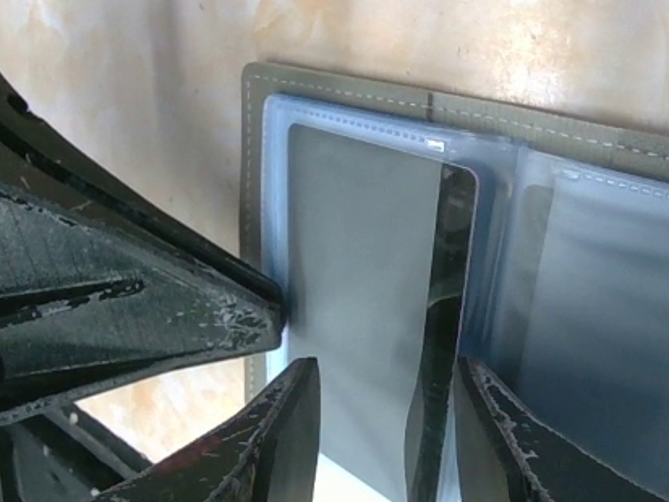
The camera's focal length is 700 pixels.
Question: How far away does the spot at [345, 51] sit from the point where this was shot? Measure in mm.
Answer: About 165 millimeters

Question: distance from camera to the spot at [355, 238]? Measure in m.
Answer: About 0.160 meters

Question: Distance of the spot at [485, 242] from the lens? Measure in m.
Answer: About 0.136 meters

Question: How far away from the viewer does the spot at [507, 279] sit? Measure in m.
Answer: About 0.134 meters

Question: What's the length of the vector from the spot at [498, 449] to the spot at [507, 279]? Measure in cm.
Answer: About 5.0 centimeters

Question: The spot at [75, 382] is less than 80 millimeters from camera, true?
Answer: No

